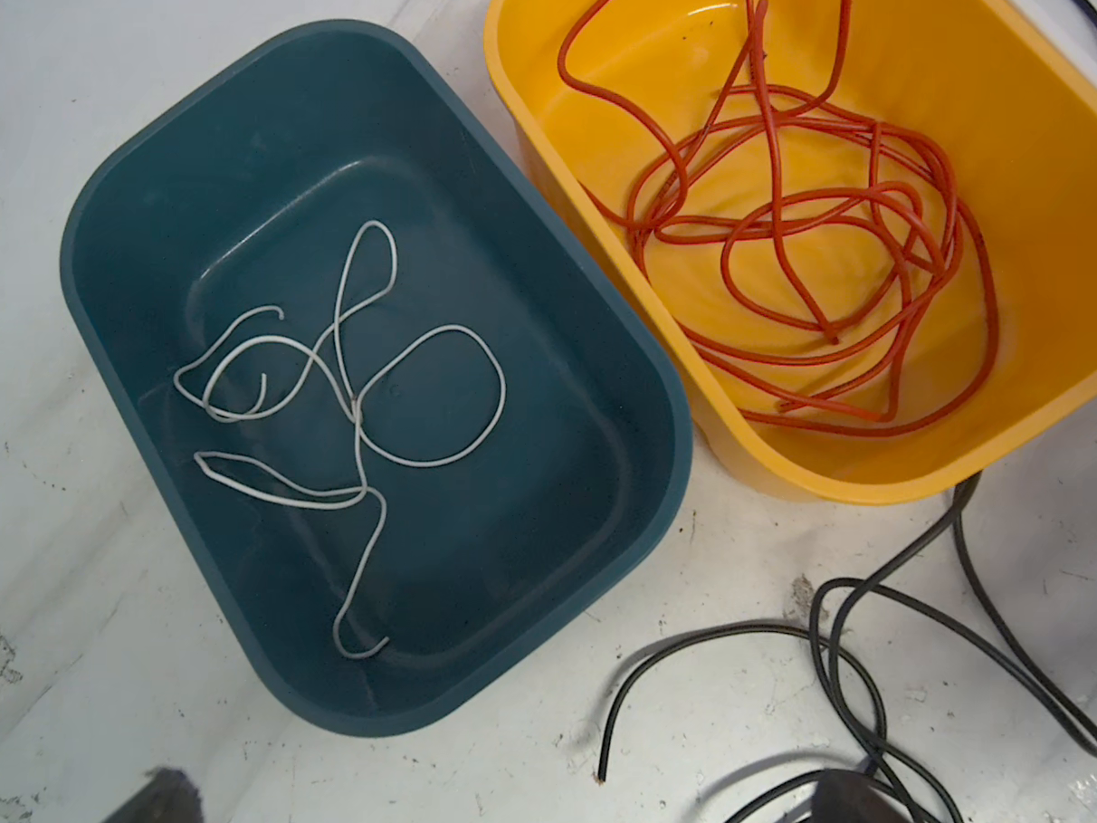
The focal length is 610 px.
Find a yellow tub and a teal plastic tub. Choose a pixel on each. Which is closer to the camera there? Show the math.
Yellow tub: at (1079, 204), depth ≈ 21.7 cm
Teal plastic tub: at (330, 136), depth ≈ 28.6 cm
Comparison: 21.7 < 28.6
Closer to the camera: yellow tub
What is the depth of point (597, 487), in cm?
25.6
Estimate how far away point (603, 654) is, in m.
0.246
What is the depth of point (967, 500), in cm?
24.2
